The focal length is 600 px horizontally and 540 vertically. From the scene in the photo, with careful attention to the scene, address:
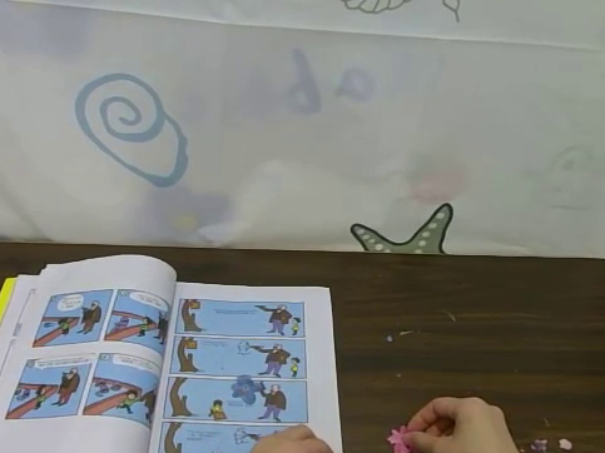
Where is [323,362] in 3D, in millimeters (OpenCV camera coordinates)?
(20, 140, 549)

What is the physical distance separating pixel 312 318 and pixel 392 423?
0.429 feet

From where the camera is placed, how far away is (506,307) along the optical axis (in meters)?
0.67

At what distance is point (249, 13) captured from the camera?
0.51m

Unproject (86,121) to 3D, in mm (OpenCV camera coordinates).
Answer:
(-202, -108, 563)

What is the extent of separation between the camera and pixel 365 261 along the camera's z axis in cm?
71.0

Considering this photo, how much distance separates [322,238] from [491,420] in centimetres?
29.9

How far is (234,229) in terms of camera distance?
66.2 cm

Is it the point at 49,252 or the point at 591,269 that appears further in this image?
the point at 591,269

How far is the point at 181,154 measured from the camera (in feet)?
1.96

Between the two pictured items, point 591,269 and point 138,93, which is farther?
point 591,269

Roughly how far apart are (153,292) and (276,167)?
0.19 m

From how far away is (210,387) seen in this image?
0.52 m

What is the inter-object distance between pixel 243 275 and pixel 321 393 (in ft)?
0.58

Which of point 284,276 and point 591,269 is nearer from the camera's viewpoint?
point 284,276

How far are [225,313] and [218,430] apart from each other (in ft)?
0.44

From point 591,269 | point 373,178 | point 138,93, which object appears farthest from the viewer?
point 591,269

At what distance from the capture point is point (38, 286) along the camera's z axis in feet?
1.85

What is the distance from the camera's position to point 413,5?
0.52 meters

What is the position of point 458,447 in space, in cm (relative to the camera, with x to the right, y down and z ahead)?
(11.9, 18.7, 45.3)

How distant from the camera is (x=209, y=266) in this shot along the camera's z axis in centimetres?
65.5

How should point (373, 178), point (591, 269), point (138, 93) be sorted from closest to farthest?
1. point (138, 93)
2. point (373, 178)
3. point (591, 269)

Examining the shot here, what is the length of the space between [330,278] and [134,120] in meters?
0.28
